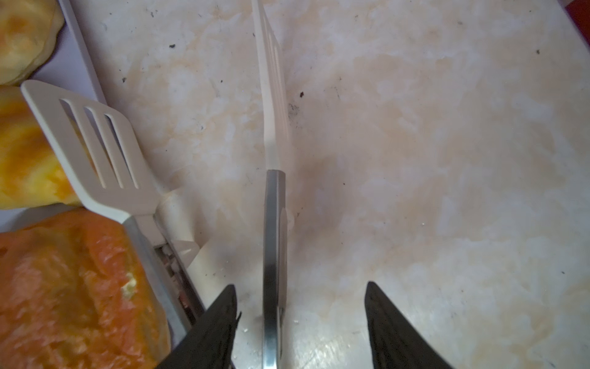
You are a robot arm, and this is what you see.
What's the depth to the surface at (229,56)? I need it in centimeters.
About 15.9 centimeters
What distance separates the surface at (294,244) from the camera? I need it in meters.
About 0.141 meters
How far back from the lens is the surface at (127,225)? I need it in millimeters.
About 115 millimeters
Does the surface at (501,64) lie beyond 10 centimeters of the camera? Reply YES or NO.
YES
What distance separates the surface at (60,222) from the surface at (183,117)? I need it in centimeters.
About 9.7 centimeters
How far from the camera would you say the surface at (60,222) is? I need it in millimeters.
About 129 millimeters
